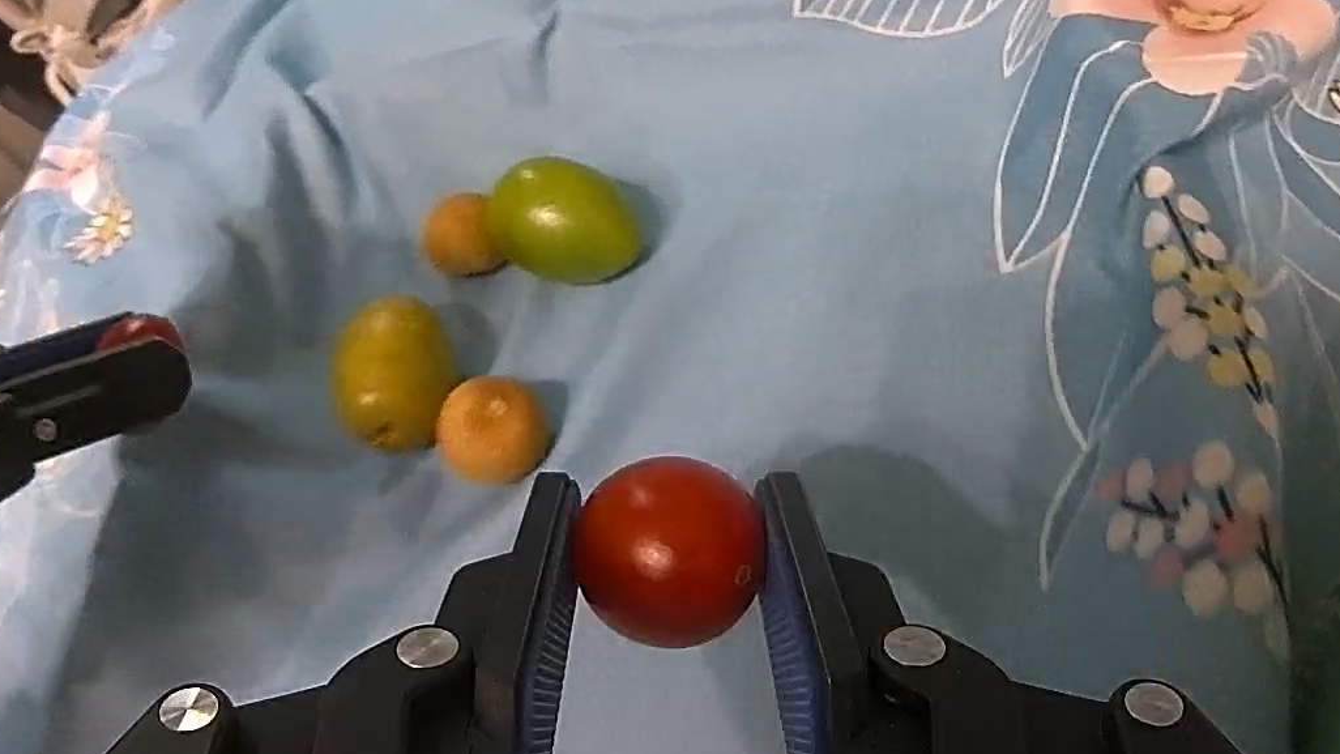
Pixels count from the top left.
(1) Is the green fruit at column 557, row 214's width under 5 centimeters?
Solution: Yes.
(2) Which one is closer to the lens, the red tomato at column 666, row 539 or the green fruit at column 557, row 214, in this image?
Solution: The red tomato.
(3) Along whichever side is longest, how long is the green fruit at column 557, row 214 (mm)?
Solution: Around 44 millimeters.
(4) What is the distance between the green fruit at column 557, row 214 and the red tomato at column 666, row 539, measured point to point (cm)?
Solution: Around 12.3 centimeters.
